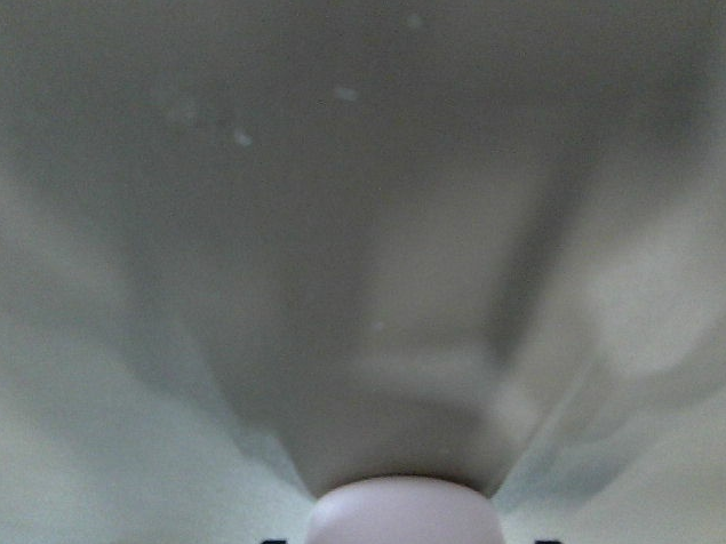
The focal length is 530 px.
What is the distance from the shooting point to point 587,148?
65mm

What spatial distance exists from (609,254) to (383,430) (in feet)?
0.233

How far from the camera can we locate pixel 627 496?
162 mm

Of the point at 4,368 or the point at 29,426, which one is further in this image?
the point at 29,426

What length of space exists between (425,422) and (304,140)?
0.267 feet

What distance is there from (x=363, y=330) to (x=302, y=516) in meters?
0.114

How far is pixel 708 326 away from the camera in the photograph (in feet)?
0.305

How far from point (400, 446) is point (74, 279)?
3.39 inches

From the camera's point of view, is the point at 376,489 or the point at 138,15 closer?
the point at 138,15

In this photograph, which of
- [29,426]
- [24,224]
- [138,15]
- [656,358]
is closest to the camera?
[138,15]

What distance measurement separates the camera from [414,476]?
0.149m

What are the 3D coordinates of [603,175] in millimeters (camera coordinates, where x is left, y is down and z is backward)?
(-31, -12, -68)

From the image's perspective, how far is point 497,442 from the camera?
13.3 cm

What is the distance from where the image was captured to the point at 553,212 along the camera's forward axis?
0.073 metres

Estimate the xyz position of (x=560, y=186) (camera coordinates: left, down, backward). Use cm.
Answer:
(-2.6, -1.1, -7.0)

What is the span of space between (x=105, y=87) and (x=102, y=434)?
0.331ft

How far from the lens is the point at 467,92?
2.36 inches

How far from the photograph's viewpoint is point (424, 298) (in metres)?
0.088

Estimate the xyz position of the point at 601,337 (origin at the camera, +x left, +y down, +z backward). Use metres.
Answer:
(-0.043, 0.012, -0.096)

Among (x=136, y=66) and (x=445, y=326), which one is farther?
(x=445, y=326)

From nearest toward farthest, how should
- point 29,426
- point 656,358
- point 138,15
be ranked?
point 138,15 < point 656,358 < point 29,426

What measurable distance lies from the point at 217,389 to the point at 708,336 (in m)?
0.096

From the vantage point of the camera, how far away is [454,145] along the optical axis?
0.065 meters
